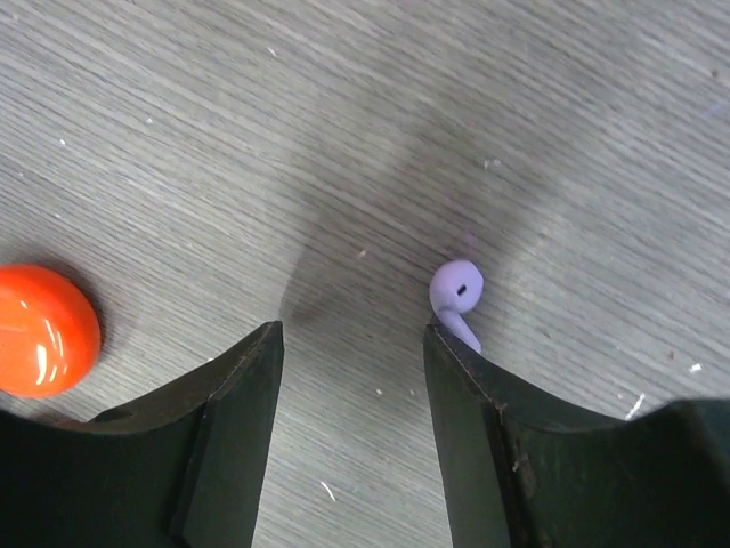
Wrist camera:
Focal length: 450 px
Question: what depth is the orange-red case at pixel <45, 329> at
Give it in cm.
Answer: 14.8

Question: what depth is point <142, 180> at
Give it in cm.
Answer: 14.8

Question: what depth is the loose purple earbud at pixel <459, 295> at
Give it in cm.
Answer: 14.2

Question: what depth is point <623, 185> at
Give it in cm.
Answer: 12.9

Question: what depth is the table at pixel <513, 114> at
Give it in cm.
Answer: 12.7

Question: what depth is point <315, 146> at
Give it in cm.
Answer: 13.7

